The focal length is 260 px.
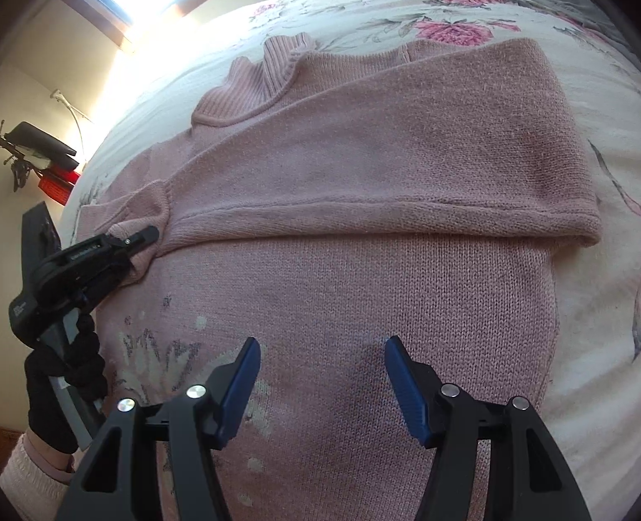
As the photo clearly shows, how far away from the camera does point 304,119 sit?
0.19 m

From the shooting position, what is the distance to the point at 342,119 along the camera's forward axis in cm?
17.0

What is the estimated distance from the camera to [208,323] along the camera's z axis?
17.7 centimetres

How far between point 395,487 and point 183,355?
0.597 ft

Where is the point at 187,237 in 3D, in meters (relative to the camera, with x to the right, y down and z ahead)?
(-0.119, -0.022, 0.208)

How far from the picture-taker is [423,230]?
0.419ft

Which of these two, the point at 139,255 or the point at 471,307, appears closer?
the point at 471,307

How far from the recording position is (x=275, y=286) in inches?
6.38

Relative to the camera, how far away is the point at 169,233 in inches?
8.93

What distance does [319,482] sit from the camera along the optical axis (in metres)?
0.11

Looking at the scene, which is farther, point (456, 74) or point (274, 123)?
point (274, 123)

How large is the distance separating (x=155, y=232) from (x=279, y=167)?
0.15m

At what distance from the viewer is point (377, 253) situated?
0.14 m

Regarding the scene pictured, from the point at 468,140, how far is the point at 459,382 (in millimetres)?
133

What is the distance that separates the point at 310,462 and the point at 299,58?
313 mm

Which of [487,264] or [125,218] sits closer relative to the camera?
[487,264]

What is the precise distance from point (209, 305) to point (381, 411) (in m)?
0.14

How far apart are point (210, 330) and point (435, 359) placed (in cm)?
15.4

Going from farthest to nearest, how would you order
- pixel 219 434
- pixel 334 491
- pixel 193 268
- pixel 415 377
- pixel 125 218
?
pixel 125 218, pixel 193 268, pixel 334 491, pixel 415 377, pixel 219 434

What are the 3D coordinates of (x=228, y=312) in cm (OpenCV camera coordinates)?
(-6.6, 3.7, 17.2)

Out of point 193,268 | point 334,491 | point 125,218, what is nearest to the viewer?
point 334,491

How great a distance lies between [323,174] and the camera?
0.17 m

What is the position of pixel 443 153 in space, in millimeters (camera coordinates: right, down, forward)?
(72, -64, 129)
